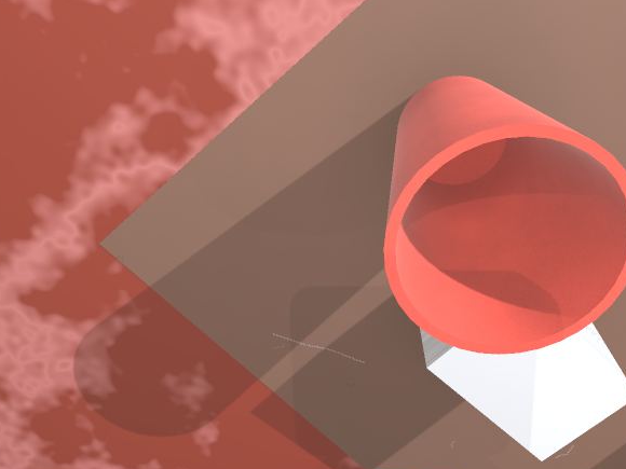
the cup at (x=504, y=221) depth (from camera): 21.9 cm
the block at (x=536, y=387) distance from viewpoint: 22.7 cm
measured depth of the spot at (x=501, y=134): 14.5 cm
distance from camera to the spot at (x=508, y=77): 23.6 cm
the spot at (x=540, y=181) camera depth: 21.1 cm
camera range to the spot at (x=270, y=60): 23.9 cm
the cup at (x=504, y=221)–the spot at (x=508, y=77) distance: 5.9 cm
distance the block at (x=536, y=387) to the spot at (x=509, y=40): 12.9 cm
